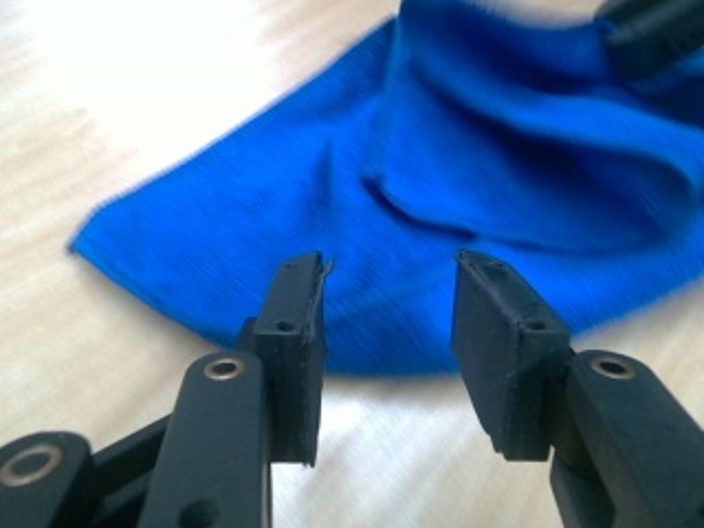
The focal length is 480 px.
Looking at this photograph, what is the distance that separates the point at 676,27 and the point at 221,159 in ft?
0.61

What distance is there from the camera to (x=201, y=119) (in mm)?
233

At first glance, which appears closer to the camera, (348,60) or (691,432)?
(691,432)

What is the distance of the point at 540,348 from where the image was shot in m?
0.07

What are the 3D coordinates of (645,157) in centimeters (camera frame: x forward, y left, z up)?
(17.2, -10.5, 3.8)

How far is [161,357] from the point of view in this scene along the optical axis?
0.512 ft

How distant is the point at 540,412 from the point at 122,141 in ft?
0.71

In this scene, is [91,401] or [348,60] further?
[348,60]

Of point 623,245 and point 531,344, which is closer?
point 531,344

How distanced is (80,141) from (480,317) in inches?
8.45

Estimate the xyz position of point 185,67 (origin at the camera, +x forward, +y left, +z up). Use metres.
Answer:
(0.262, 0.092, 0.109)

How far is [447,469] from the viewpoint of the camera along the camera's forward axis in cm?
13.8

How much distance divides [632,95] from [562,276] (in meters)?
0.09

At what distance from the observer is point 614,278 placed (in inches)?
6.77

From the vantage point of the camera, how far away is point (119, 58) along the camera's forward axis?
266 mm

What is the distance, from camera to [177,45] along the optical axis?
0.28 metres

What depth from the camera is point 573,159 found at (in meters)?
0.19

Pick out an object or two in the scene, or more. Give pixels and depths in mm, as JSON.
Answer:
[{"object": "flat hem", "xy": [205, 298], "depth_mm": 162}]
